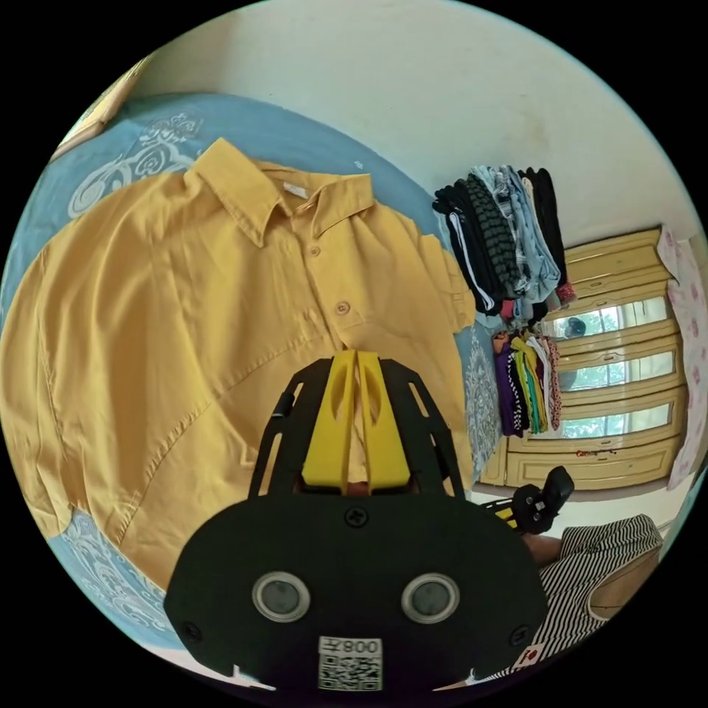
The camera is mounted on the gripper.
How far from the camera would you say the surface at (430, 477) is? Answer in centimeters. 5.9 cm
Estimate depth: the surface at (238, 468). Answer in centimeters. 16.8 cm
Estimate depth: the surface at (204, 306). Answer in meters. 0.176 m
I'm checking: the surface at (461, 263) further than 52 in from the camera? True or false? False
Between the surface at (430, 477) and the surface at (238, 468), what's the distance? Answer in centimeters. 19.1 cm
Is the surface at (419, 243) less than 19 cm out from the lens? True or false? False
